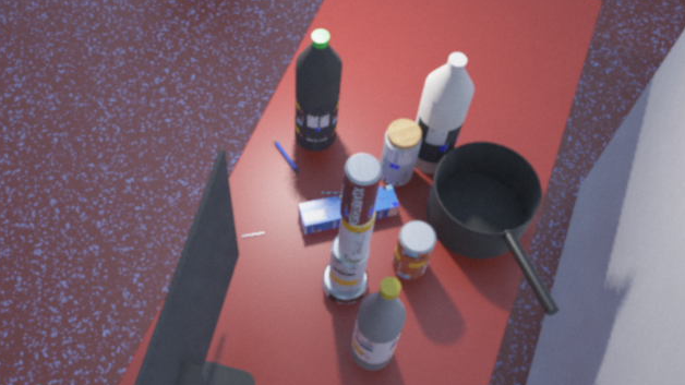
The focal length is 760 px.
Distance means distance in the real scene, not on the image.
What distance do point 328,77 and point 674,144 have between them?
0.71 metres

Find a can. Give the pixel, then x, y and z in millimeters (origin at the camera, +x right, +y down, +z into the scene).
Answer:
(360, 189), at (25, -5, 1083)

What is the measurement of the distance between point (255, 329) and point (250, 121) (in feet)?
4.14

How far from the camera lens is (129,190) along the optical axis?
94.06 inches

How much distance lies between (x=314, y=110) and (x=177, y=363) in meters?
0.60

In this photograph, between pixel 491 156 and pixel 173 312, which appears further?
pixel 491 156

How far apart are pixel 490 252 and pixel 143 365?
779mm

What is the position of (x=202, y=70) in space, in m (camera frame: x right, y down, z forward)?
(-0.491, -0.429, 2.641)

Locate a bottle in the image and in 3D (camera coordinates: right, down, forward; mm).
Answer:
(443,111), at (182, -146, 1397)

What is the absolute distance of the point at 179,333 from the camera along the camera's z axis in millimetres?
1020

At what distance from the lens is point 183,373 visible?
1.07m

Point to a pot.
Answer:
(487, 204)

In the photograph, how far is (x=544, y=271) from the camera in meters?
2.34

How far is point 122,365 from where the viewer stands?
2.11m

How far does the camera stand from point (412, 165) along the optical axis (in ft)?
4.95

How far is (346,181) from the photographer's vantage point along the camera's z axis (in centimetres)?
109.1

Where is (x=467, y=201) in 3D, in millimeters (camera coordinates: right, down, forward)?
(250, 17, 1552)

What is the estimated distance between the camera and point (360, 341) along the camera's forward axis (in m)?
1.28
